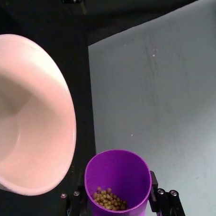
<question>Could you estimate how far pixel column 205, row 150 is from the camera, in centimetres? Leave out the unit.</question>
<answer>64.7</answer>
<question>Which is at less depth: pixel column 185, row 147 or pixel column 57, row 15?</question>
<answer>pixel column 57, row 15</answer>
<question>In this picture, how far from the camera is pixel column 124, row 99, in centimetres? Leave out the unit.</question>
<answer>78.5</answer>
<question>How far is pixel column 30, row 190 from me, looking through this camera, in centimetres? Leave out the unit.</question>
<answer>13.0</answer>
